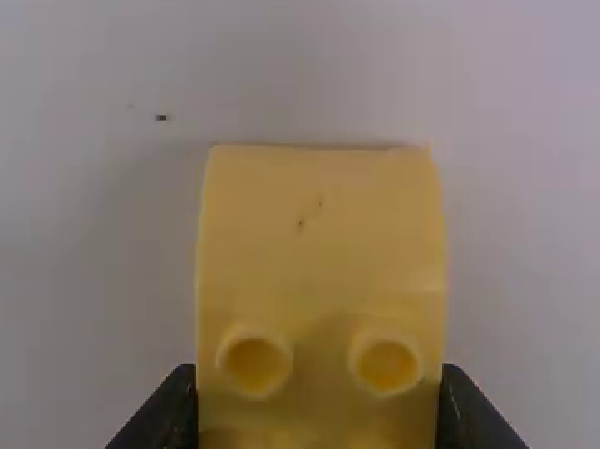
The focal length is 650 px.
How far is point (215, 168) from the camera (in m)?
0.089
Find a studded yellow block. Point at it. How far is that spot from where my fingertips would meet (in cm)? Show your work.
Where the fingertips would meet: pixel (310, 403), depth ≈ 9.5 cm
Studded yellow block: pixel (319, 251), depth ≈ 8.1 cm
Ahead = object depth − fingertip depth = 8.1 − 9.5 = -1.4 cm
Right of the fingertips ≈ 0.1 cm
Down from the fingertips ≈ -2.4 cm
Straight-line distance = √(ahead² + right² + down²) = √((-1.4)² + 0.1² + (-2.4)²) = 2.8 cm
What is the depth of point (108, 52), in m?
0.096
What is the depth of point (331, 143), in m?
0.101
